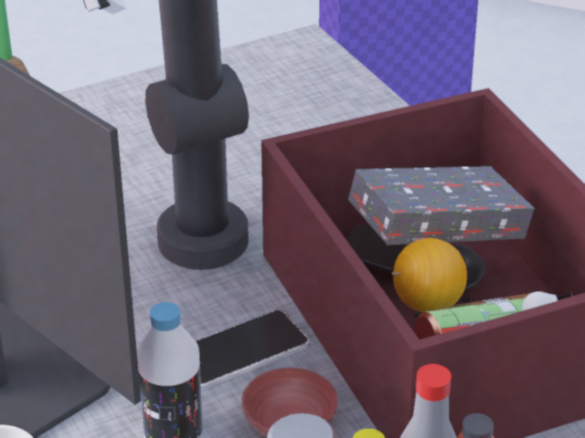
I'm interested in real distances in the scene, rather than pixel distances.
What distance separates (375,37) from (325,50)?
1.13 meters

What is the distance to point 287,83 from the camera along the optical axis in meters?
2.15

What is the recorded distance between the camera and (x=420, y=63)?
11.320 feet

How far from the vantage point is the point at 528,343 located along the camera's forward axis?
4.881ft

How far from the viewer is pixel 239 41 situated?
4.11m

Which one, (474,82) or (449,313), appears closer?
(449,313)

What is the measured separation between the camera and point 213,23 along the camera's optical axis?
1.65 metres

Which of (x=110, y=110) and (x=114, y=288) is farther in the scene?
(x=110, y=110)

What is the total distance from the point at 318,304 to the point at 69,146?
1.503ft

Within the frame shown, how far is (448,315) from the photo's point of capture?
1.53m

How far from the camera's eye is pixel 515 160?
5.798 ft

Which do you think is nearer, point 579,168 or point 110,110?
point 110,110

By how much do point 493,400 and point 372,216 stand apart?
0.24 meters

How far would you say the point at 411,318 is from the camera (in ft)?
5.66

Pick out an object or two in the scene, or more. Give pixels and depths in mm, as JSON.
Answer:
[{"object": "bowl", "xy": [287, 397], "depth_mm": 1613}, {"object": "box", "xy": [440, 204], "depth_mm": 1612}]

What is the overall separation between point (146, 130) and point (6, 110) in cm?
69.9

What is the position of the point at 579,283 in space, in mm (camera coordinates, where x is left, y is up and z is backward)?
(-327, -73, -1690)

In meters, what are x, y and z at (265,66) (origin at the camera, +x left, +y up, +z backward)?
(0.040, 0.226, -2.192)
